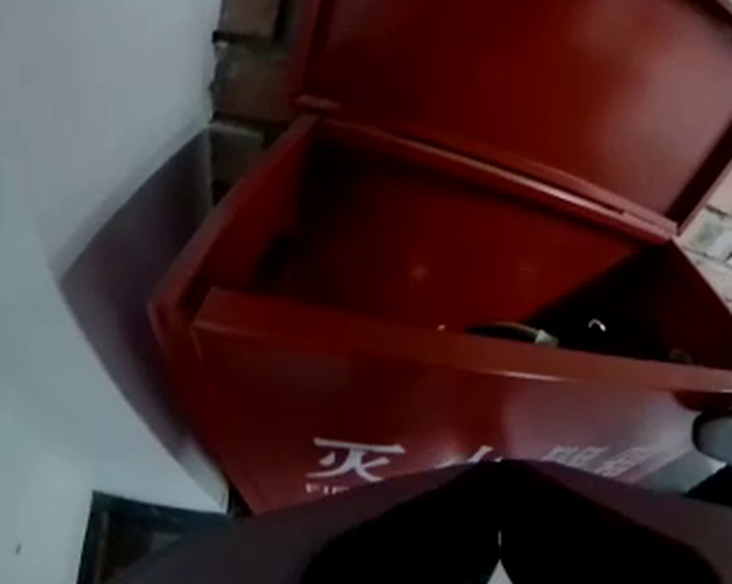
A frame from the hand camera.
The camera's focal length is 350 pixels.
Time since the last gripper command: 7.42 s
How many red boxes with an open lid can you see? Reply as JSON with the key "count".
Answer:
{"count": 1}
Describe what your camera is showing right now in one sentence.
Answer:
An open red metal box with white writing on its front stands next to a pale surface, with some brickwork behind it and dark gripper parts along the bottom edge.
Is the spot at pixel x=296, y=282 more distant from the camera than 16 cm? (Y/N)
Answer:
Y
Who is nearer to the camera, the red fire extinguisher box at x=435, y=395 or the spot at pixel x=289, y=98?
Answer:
red fire extinguisher box at x=435, y=395
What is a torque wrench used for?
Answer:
Tightening bolts to a set torque
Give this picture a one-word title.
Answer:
Opened
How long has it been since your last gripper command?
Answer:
It has been 7.42 s since my last gripper command.
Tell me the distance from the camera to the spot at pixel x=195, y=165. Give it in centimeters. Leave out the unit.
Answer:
27.2
